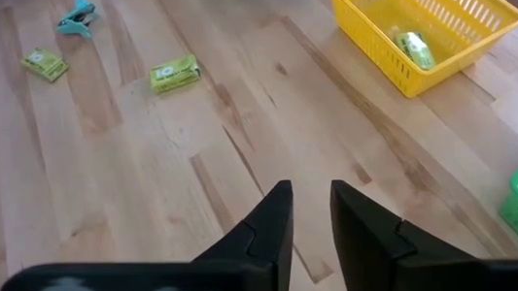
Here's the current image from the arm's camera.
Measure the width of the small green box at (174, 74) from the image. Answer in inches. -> 1.1 in
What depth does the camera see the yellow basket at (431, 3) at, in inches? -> 13.3 in
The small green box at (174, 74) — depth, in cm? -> 33.6 cm
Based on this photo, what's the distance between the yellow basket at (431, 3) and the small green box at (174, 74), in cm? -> 28.5 cm
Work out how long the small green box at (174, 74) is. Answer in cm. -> 5.4 cm
